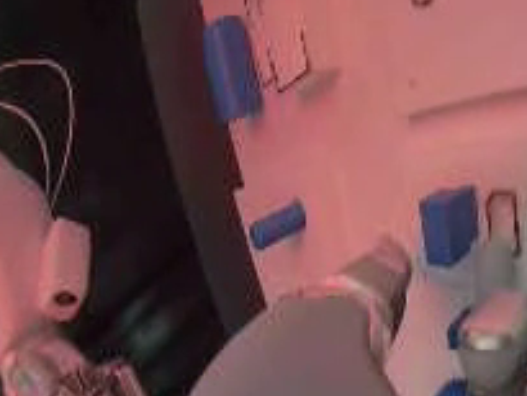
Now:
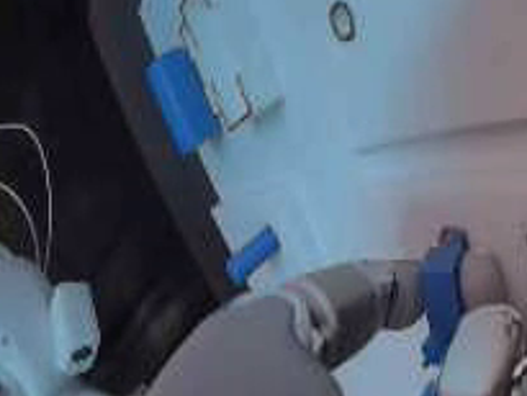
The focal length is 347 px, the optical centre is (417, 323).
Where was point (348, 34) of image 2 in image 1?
[425, 0]
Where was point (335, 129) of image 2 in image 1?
[391, 95]
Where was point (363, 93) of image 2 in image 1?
[430, 56]
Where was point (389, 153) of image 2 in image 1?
[445, 117]
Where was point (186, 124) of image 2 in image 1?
[231, 89]
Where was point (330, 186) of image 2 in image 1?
[373, 156]
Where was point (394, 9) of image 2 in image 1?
out of view
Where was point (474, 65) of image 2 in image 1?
out of view
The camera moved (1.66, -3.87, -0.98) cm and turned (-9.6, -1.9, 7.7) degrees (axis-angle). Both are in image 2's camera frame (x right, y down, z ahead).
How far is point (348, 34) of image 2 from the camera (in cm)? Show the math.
Match in image 1: (425, 0)
Lens distortion: too large to triangulate
Depth by eye ≈ 11.0 cm
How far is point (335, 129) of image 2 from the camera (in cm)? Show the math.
Match in image 1: (391, 95)
Lens distortion: too large to triangulate
Depth by eye ≈ 14.6 cm
